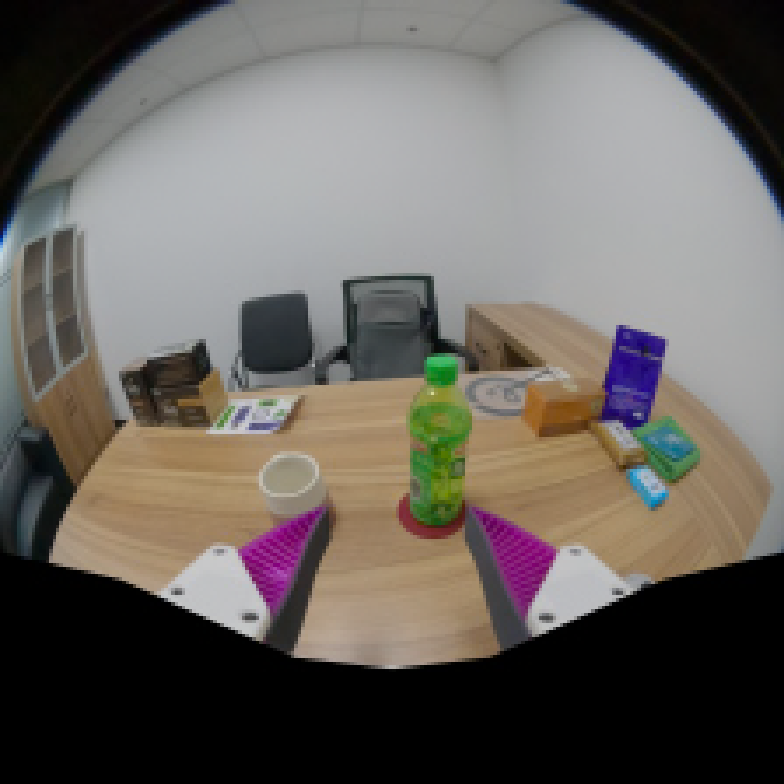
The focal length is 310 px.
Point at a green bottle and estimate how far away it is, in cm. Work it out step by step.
Location: (439, 446)
Edges: (412, 442), (468, 447)
Apparent span = sqrt((468 - 412)**2 + (447 - 442)**2) = 56 px
Real span ~ 5.6 cm
Distance from the camera = focal length * real span / apparent span = 310 * 5.6 / 56 = 31.0 cm
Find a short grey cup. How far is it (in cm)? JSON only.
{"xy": [288, 481], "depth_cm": 36.1}
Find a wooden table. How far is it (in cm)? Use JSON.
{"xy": [211, 484], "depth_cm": 40.0}
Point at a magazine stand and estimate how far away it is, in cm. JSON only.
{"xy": [162, 383], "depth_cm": 49.0}
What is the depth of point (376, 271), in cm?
154.8
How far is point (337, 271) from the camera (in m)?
1.523
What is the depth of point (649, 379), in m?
0.427
